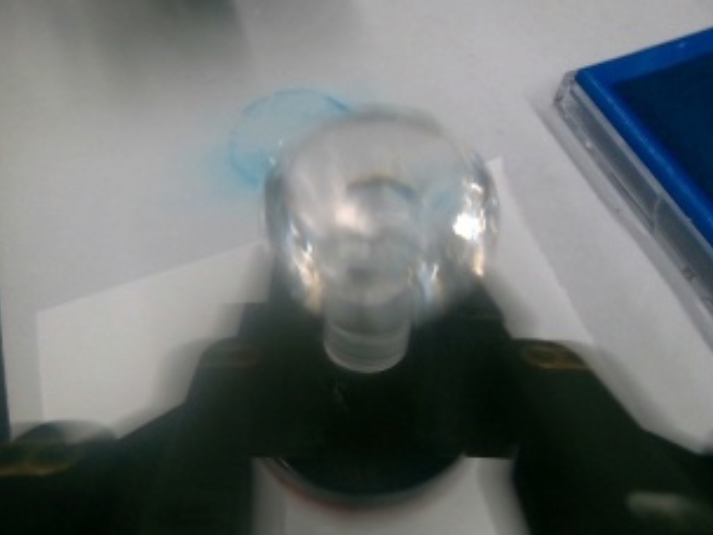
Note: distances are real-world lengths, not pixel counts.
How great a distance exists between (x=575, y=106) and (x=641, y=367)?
85 mm

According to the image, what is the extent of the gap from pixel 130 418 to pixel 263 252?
0.197ft

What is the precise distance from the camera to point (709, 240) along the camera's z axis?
0.477 ft

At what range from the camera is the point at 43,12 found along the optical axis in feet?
0.67

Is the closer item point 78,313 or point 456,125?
point 78,313

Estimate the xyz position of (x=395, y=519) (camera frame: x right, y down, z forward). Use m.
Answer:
(0.008, 0.051, 0.105)

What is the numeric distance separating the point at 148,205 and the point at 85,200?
2.2 centimetres

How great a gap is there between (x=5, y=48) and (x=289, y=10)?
0.12 meters

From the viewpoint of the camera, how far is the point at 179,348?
142 mm

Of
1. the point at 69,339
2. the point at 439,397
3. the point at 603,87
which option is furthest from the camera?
the point at 603,87

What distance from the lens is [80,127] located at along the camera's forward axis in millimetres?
177

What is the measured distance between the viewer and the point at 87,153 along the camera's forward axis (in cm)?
17.2

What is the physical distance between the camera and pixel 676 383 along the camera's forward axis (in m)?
0.14

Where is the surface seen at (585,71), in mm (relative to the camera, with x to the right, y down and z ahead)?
(73, -63, 169)

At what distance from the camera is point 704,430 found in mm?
134

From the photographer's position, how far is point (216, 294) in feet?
0.49

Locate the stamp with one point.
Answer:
(376, 263)

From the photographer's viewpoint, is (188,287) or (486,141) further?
(486,141)
